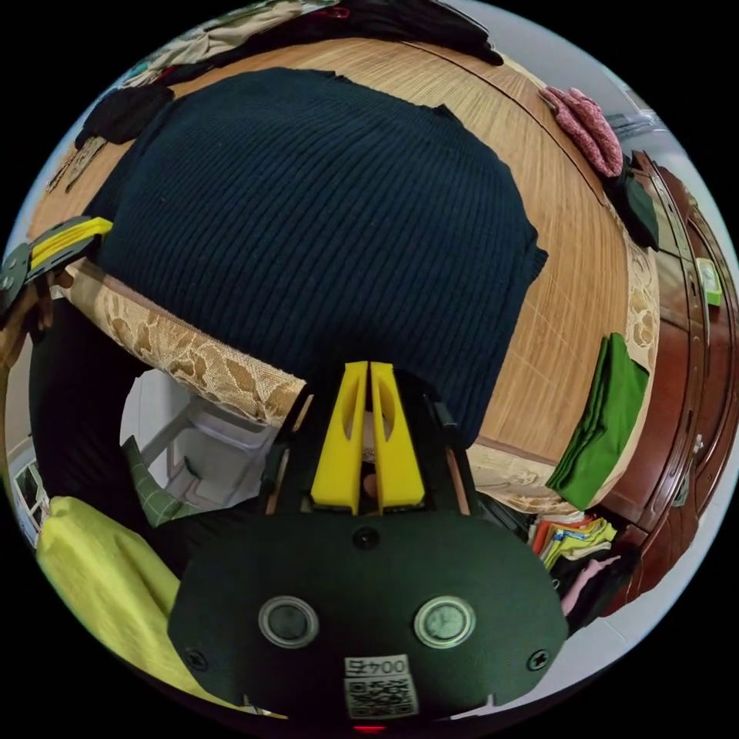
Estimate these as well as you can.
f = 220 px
viewer distance to point 451,214 (meters): 0.17
closest between point 279,293 and point 488,259: point 279,293
point 554,352 distance from viewpoint (meters): 0.26
depth of point 219,434 (meters): 0.57
